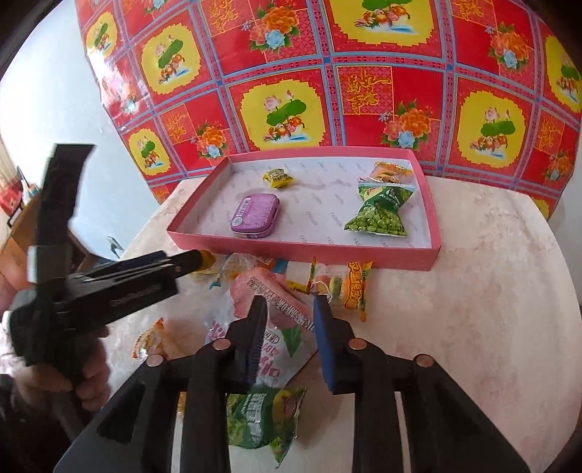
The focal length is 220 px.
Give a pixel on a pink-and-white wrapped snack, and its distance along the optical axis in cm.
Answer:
(276, 301), 14.4 cm

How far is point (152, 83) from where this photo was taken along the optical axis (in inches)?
9.46

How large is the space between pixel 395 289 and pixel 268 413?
133 mm

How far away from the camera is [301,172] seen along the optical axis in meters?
0.304

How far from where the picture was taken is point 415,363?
0.062 m

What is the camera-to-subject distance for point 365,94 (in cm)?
21.4

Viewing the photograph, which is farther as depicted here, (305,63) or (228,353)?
(305,63)

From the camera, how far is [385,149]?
0.848 feet

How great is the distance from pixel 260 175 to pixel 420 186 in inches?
8.74

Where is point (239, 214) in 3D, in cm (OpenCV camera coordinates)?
(-5.7, -3.3, 24.3)

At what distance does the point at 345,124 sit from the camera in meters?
0.253

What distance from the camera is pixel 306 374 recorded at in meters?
0.138

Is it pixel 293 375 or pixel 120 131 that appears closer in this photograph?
pixel 293 375

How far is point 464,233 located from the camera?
0.605 ft

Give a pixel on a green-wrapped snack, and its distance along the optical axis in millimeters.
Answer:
(262,418), 93 millimeters

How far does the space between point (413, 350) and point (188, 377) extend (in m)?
0.146

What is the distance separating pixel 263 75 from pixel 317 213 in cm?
19.3

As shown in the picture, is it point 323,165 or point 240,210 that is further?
point 323,165

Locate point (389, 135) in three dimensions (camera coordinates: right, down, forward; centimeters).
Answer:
(12.7, -14.1, 24.5)
